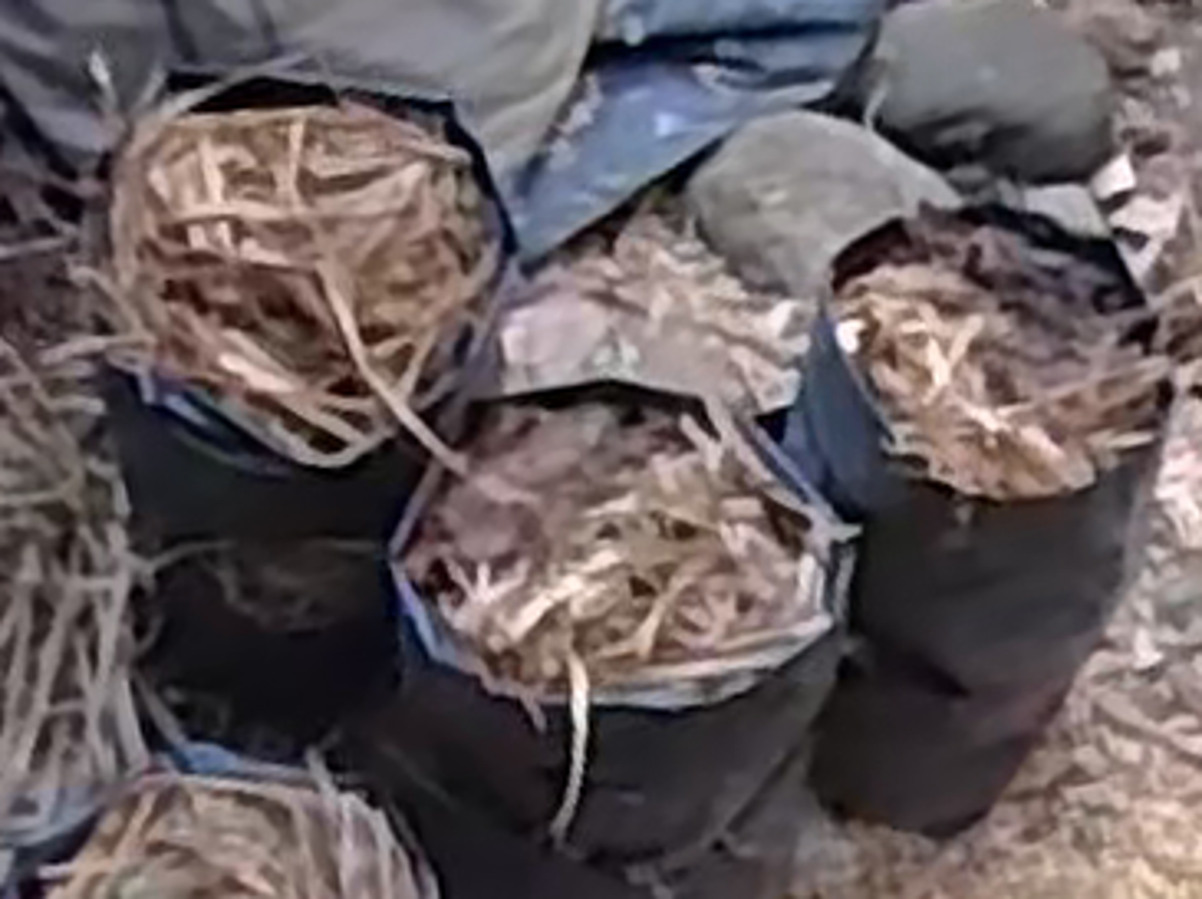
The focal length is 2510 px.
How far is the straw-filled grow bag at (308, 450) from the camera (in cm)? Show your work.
Edges: (380, 92), (191, 714)
Real span ≈ 18.9 cm
Apparent span = √((380 - 191)² + (714 - 92)²) = 650 px
Depth = focal length × real span / apparent span = 2510 × 18.9 / 650 = 73.0 cm
